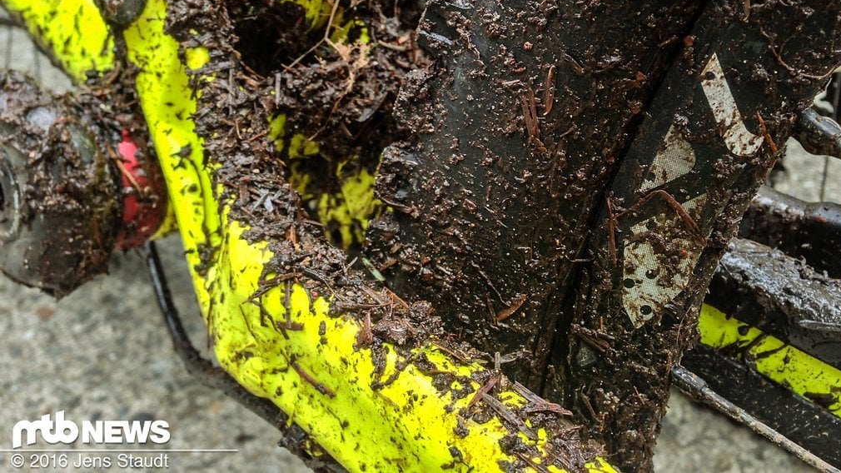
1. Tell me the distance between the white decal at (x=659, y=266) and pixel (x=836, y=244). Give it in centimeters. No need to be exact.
6 centimeters
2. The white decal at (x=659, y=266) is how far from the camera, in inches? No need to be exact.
10 inches
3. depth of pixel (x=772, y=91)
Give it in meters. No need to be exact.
0.23 meters
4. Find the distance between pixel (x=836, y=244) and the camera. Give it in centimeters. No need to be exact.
28 centimeters
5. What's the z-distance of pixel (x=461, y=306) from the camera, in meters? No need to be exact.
0.26 meters
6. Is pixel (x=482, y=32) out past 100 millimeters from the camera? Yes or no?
yes
